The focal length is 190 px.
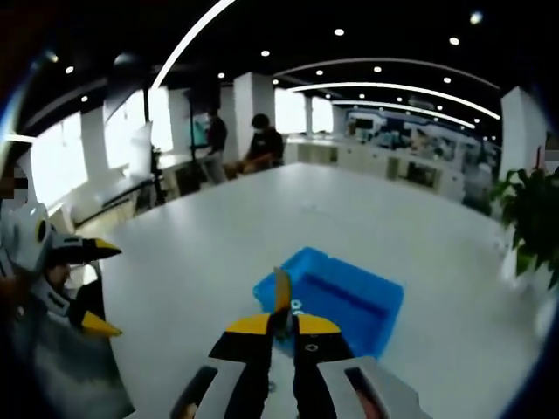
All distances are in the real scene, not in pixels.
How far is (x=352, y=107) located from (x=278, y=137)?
4304 millimetres

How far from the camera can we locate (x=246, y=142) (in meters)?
3.566

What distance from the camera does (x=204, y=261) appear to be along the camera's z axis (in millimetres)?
347

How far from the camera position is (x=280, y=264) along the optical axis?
340 mm

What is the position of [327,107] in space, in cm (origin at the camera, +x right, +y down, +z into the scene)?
(146.8, -370.6, 504.1)

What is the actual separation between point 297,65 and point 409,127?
3.264 metres

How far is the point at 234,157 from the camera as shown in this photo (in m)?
4.169

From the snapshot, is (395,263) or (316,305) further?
(395,263)

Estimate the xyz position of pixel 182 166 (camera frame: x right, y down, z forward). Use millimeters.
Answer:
(-1072, -605, 1729)

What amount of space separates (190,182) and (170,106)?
2.299 meters

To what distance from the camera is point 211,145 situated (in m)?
2.115

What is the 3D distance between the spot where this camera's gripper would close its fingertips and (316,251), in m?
0.165

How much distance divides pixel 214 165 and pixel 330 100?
16.142 ft

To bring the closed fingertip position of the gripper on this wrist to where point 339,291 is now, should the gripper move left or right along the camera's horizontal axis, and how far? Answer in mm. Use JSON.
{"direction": "right", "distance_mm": 86}

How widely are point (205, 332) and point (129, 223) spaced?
56.0cm

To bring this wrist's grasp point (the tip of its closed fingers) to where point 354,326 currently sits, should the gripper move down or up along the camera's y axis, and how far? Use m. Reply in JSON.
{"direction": "down", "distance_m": 0.082}

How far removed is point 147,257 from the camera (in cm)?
34.9

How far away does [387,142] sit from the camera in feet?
13.033

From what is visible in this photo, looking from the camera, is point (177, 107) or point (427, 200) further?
point (177, 107)

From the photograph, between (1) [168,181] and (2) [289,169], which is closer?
(2) [289,169]

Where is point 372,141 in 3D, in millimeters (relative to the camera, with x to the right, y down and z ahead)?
(2449, -2173, 4232)

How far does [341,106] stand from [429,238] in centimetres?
603.7

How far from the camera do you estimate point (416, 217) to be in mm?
480

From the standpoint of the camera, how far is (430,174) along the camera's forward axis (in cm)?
313.6

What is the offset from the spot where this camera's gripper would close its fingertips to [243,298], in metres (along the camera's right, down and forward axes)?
(-0.064, 0.058, 0.143)

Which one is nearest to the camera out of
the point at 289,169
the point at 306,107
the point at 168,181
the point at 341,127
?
the point at 289,169

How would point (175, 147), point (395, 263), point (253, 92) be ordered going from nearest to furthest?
point (395, 263)
point (253, 92)
point (175, 147)
